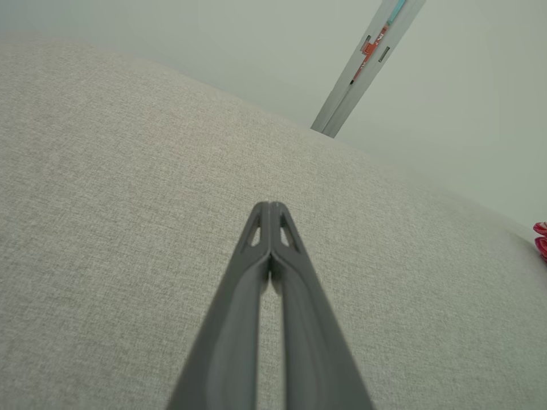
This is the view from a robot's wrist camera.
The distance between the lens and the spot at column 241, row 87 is 69.5 centimetres.
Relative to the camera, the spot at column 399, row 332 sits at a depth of 22.1 centimetres.
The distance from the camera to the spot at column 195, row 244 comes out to 19.6 centimetres.
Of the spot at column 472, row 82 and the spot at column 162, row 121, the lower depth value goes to the spot at column 162, row 121.
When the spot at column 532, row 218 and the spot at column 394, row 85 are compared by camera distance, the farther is the spot at column 532, row 218.
